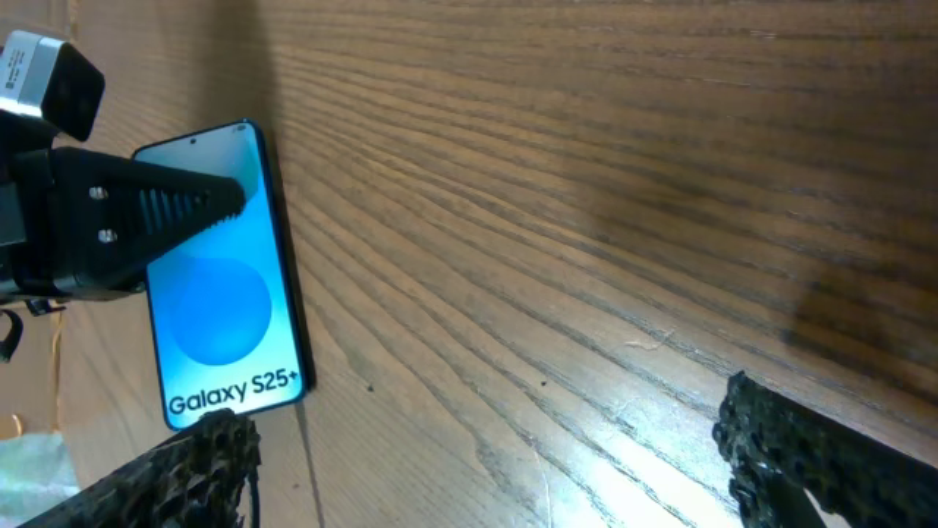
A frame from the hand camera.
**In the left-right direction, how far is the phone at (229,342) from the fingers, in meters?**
About 0.126 meters left, I think.

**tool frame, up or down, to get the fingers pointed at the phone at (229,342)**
Go down.

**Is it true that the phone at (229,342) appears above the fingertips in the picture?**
Yes.

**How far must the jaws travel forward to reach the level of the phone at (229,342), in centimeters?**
13.8 centimeters more.

